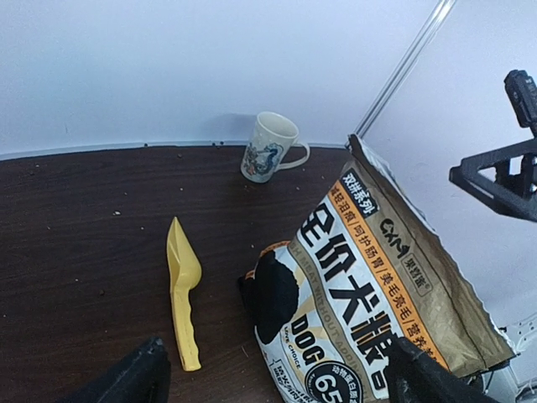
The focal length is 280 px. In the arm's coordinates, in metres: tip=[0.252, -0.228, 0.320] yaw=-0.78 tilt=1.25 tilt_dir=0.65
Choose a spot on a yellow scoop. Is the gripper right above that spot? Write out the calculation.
Yellow scoop: pixel (185, 268)
Where the gripper would land: below the picture
Gap right in the picture ≈ -0.033 m
Gap up in the picture ≈ 0.180 m
Picture right, in the arm's axes = (cos(yaw), sin(yaw)) = (cos(-0.78), sin(-0.78)) = (0.711, -0.703)
Picture up, in the arm's axes = (-sin(yaw), cos(yaw)) = (0.703, 0.711)
Move = gap right × picture right + gap up × picture up = -0.033 × (0.711, -0.703) + 0.180 × (0.703, 0.711) = (0.103, 0.151) m
New position = tip + move = (0.252, -0.228) + (0.103, 0.151) = (0.355, -0.077) m
Distance to move = √(0.103² + 0.151²) = 0.183 m
Lined up (within 0.02 m)? 0.183 ≥ 0.02, so no
